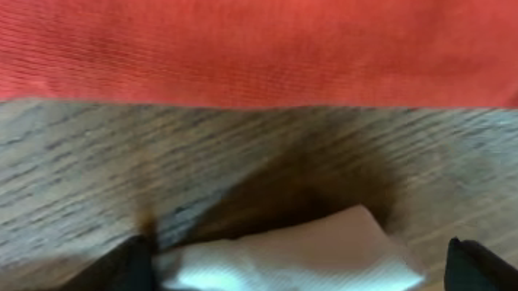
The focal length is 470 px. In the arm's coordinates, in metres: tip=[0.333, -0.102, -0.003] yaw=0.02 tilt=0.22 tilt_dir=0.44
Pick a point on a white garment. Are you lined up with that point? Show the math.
White garment: pixel (280, 290)
Going straight down, the gripper lands at: (308, 260)
Offset right in the picture ≈ -0.006 m
Offset up in the picture ≈ -0.006 m
Picture right, in the arm's axes = (cos(yaw), sin(yaw)) = (cos(0.02), sin(0.02)) = (1.000, 0.020)
Picture up, in the arm's axes = (-sin(yaw), cos(yaw)) = (-0.020, 1.000)
Move = offset right * picture right + offset up * picture up = -0.006 * (1.000, 0.020) + (-0.006) * (-0.020, 1.000) = (-0.006, -0.006) m
New position = tip + move = (0.333, -0.102) + (-0.006, -0.006) = (0.327, -0.108) m
Distance to move = sqrt((-0.006)^2 + (-0.006)^2) = 0.008 m
Lined up (within 0.02 m)? 0.008 < 0.02, so yes
